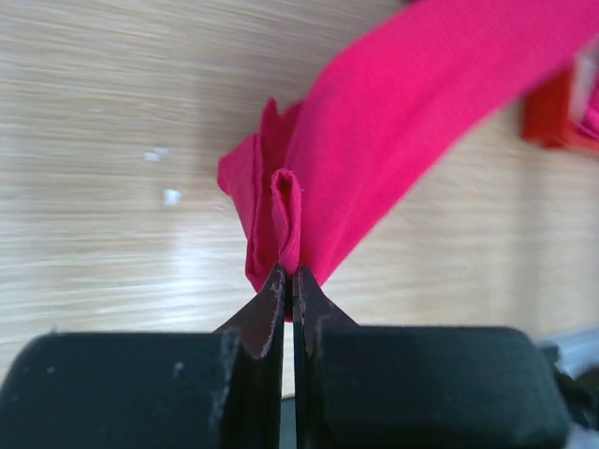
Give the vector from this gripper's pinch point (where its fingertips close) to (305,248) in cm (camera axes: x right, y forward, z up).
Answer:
(0.6, 0.6, 0.9)

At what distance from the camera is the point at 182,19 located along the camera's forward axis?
0.35 meters

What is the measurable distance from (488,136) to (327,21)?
285 mm

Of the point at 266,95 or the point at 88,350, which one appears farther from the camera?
the point at 266,95

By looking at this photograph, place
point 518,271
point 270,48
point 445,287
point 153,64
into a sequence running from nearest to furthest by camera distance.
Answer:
point 153,64 < point 270,48 < point 445,287 < point 518,271

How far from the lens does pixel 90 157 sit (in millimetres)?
321

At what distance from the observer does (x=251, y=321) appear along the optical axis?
8.8 cm

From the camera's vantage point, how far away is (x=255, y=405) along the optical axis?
53 mm

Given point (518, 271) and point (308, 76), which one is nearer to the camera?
point (308, 76)

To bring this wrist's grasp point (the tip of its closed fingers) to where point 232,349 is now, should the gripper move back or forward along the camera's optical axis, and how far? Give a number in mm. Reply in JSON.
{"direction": "back", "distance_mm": 114}

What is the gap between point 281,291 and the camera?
11.2 cm

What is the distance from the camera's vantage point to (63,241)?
0.32 metres

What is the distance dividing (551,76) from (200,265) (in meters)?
0.53

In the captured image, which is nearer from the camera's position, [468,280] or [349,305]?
[349,305]

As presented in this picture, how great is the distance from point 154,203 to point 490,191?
457 millimetres

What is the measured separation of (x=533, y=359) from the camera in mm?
33

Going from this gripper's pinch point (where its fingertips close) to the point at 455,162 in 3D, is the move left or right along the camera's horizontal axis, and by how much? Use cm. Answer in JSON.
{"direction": "right", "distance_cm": 21.6}

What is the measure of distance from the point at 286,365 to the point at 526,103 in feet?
1.99

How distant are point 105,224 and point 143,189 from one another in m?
0.05

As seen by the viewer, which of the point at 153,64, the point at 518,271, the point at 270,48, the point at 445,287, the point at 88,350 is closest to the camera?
the point at 88,350

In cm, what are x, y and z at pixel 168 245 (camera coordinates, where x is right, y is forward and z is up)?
(-12.6, 35.2, -1.8)

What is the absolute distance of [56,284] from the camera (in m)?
0.32

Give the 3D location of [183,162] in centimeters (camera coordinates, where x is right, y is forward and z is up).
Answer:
(-11.2, 35.4, 6.2)

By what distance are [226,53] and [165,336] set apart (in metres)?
0.38

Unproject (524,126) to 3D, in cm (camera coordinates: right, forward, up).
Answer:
(33.7, 54.7, 15.0)

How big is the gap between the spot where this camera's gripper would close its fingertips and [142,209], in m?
0.24

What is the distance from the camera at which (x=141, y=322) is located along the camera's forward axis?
1.134ft
